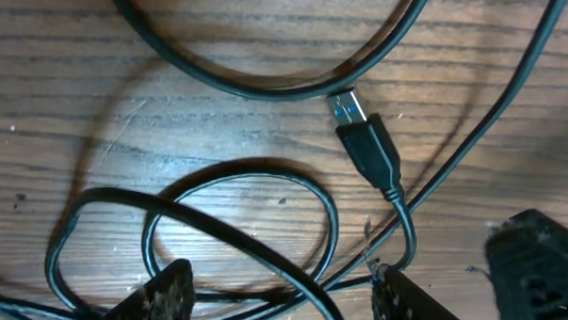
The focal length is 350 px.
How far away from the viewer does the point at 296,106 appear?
12.5 centimetres

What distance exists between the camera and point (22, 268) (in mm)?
148

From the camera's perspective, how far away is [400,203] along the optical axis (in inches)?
5.84

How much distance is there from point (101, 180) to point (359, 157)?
0.097m

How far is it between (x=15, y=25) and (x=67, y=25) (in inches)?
0.51

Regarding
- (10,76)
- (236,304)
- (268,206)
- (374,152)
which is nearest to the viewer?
(10,76)

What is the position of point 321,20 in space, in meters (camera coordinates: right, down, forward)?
(0.012, -0.044, 0.108)

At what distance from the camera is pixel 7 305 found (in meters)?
0.154

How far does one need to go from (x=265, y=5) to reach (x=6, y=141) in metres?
0.095

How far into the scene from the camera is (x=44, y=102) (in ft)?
0.353

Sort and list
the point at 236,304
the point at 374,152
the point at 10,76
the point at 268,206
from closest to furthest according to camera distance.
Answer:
the point at 10,76 → the point at 374,152 → the point at 268,206 → the point at 236,304

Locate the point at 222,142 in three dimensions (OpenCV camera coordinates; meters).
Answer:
(-0.023, -0.007, 0.129)

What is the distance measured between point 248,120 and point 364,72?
0.145 feet

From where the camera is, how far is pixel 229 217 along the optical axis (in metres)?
0.153

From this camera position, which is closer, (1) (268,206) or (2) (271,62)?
(2) (271,62)

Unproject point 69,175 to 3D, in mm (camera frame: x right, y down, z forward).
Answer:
(-77, 6, 125)

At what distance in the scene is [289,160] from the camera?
140mm

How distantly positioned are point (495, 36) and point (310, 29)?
7.0 cm

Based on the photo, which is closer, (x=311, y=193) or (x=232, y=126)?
(x=232, y=126)

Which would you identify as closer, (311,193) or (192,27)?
(192,27)

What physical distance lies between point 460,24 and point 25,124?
148mm

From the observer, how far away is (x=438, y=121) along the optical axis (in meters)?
0.142

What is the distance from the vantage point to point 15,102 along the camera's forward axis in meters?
0.106
